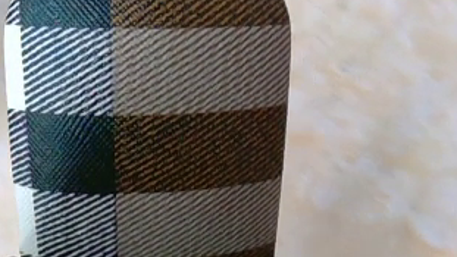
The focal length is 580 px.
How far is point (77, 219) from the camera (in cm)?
12.1
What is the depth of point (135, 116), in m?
0.113
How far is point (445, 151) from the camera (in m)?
0.297
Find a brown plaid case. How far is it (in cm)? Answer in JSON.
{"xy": [147, 35], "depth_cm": 10.9}
